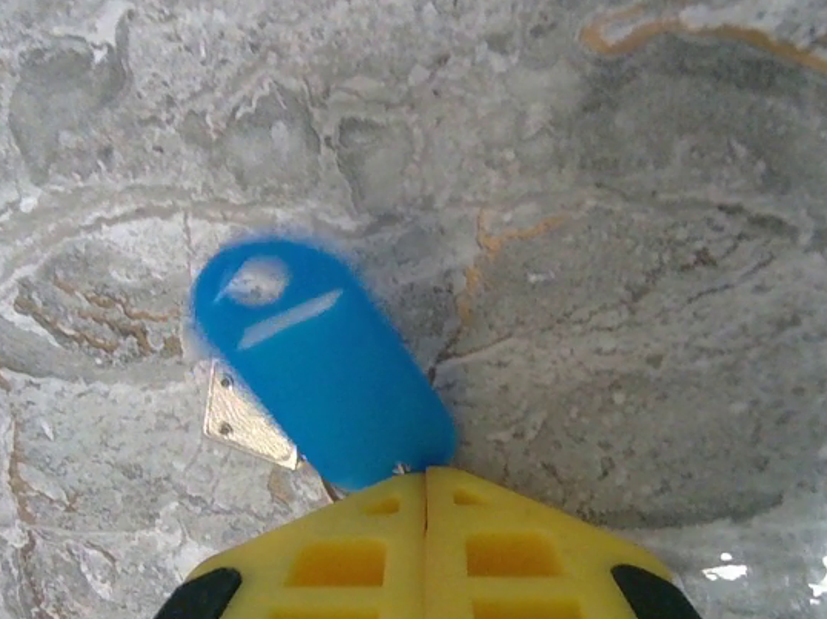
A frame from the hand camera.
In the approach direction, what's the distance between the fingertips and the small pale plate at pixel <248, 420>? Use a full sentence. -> The small pale plate at pixel <248, 420> lies ahead of the gripper tips, along the gripper axis, by 16 millimeters.
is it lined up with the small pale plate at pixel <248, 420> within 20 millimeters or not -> No
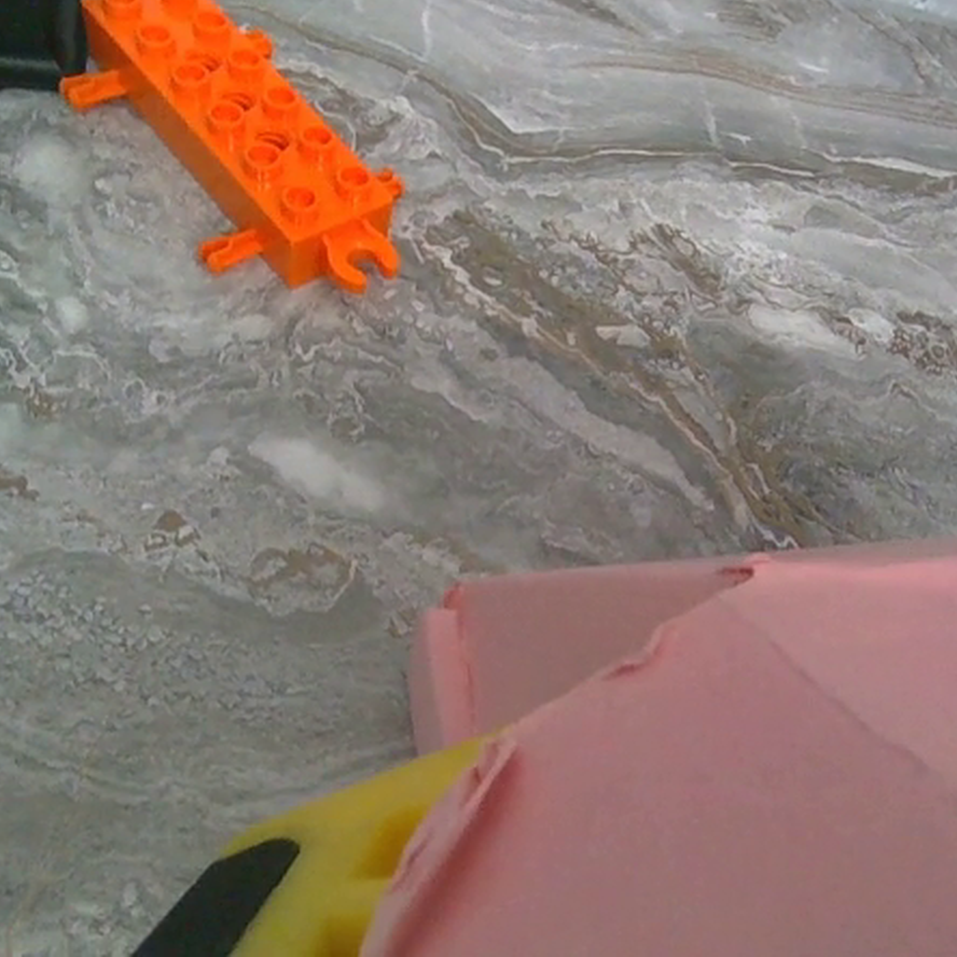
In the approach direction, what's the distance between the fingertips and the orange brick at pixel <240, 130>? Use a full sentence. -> The orange brick at pixel <240, 130> lies ahead of the gripper tips, along the gripper axis, by 160 millimeters.
